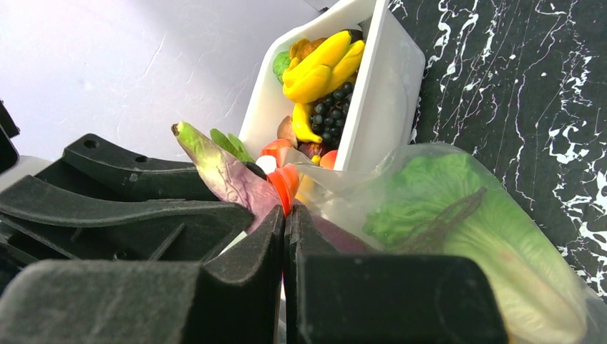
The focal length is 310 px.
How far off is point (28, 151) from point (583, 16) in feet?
2.680

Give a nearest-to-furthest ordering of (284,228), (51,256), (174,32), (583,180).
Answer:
(284,228), (51,256), (583,180), (174,32)

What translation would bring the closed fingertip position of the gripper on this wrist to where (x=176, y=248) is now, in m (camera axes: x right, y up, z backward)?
(-0.058, -0.021, -0.012)

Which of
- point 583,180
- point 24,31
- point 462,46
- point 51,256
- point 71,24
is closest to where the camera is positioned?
point 51,256

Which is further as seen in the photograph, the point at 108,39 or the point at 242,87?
the point at 242,87

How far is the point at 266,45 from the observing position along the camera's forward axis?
2.537ft

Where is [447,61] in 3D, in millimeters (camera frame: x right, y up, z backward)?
(211, 166, -452)

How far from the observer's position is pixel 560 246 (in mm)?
286

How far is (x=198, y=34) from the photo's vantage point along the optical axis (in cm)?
68.0

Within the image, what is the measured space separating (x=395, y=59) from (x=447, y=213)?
0.215m

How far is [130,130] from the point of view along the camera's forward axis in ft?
2.039

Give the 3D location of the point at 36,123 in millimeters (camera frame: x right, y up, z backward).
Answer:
(-470, 90, -538)

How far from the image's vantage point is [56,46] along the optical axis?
0.545 meters

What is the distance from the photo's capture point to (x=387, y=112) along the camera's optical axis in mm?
403

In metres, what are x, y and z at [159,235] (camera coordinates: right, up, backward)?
(-0.075, -0.031, -0.160)

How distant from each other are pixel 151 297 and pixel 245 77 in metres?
0.770

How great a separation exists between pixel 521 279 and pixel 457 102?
0.233 m

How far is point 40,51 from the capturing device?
534mm

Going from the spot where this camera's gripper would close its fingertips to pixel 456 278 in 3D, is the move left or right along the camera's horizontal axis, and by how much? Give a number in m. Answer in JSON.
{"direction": "right", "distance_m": 0.024}

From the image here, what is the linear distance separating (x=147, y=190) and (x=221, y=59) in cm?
60.5

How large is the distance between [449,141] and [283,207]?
1.132 ft

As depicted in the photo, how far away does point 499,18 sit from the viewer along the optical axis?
407mm

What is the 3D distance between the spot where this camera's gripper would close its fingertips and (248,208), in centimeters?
1.9

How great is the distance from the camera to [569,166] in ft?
0.982

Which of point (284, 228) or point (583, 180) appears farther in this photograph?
point (583, 180)

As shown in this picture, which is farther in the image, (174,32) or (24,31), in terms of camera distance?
(174,32)

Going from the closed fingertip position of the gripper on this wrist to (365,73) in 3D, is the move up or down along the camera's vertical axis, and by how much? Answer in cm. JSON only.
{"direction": "up", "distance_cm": 13.5}
